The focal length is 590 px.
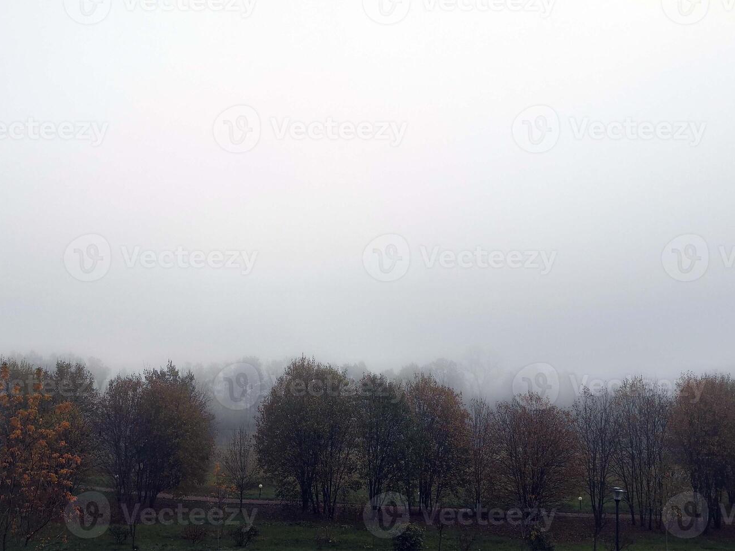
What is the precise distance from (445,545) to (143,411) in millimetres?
22782

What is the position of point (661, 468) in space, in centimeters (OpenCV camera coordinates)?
(2094, 1384, 4346)

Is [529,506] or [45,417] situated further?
[529,506]

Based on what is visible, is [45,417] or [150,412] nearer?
[45,417]

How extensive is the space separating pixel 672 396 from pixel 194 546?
123 ft

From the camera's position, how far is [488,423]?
45.3 m

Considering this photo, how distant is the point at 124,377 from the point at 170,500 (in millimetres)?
10106

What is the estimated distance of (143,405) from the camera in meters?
42.4

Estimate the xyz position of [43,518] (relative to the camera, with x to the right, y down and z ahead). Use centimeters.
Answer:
(-1495, 1122, 2657)

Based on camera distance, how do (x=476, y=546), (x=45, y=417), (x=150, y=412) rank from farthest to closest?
(x=150, y=412) → (x=476, y=546) → (x=45, y=417)

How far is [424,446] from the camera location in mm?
43424

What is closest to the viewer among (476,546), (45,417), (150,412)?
(45,417)

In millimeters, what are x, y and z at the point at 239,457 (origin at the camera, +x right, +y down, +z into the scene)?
(-9874, 14047, 45000)

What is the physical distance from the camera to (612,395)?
49.2m

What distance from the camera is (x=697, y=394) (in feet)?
146

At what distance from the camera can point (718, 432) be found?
140 feet

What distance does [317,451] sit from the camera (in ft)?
142

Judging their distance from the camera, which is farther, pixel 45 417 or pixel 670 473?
pixel 670 473

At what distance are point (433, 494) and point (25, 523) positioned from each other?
28.0 metres

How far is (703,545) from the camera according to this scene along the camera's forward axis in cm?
3798

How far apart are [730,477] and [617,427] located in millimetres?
7616

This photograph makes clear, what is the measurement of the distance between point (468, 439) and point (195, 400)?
2419 centimetres

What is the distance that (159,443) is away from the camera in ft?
138
